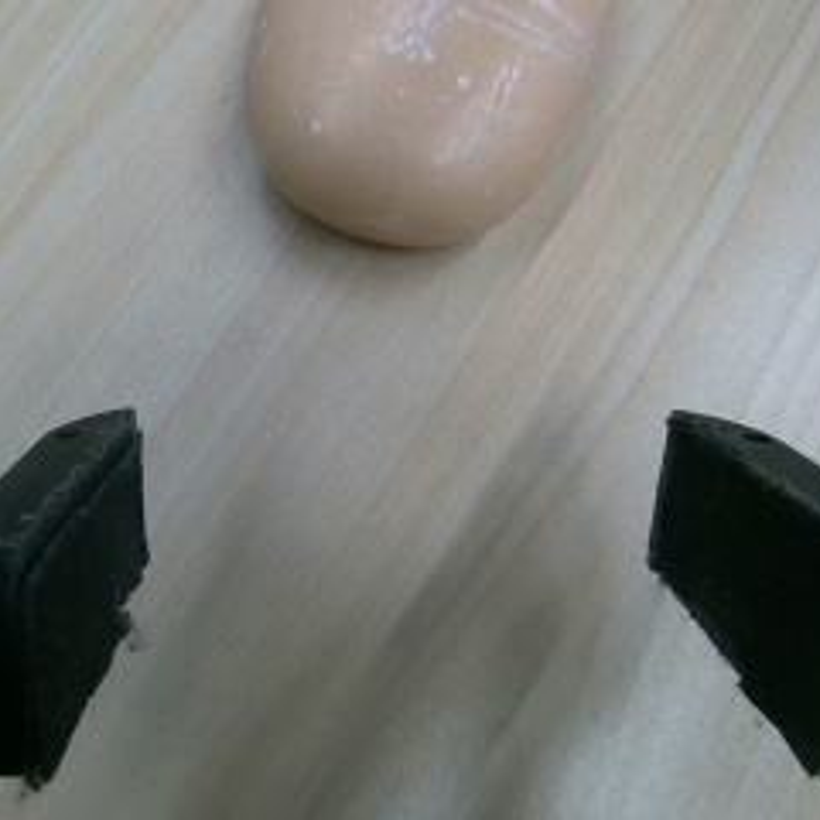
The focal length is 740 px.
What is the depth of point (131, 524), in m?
0.090
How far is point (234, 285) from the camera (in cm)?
13.7
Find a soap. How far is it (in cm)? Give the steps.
Pixel: (425, 107)
Endpoints: (251, 124), (565, 124)
Apparent size = 565 − 251 = 314 px
Real size ≈ 5.1 cm
Distance = focal length × real size ÷ apparent size = 740 × 5.1 ÷ 314 = 12.0 cm
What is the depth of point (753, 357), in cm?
13.2
